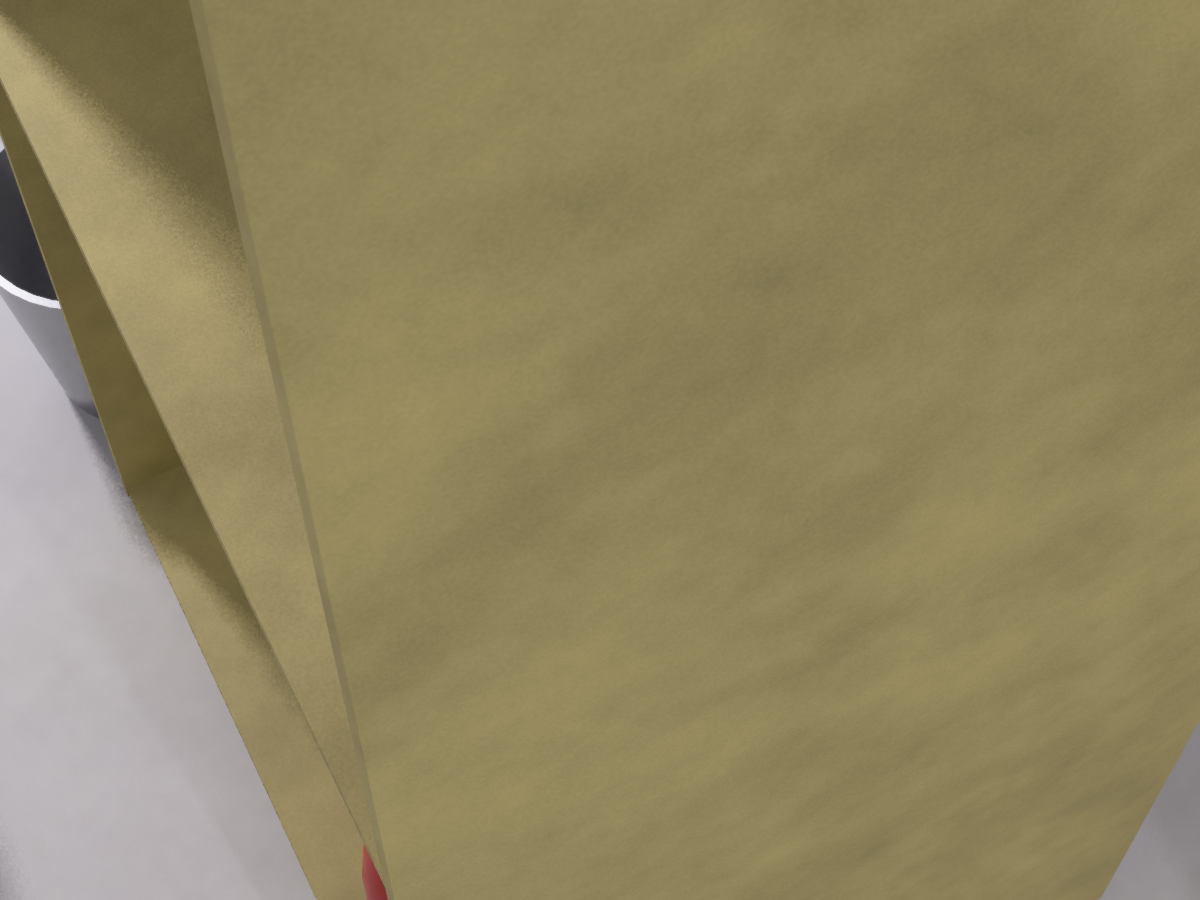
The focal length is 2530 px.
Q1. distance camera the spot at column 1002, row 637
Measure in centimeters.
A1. 59.9

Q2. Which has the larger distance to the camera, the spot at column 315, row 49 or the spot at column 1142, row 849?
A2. spot at column 1142, row 849

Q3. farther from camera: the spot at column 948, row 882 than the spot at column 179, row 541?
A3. no

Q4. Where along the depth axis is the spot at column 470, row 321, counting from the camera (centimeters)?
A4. 36.2

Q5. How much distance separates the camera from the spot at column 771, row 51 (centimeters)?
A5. 34.1

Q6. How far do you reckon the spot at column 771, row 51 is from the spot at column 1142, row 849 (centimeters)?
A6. 62.4

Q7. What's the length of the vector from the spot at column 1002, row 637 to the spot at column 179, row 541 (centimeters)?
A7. 44.0

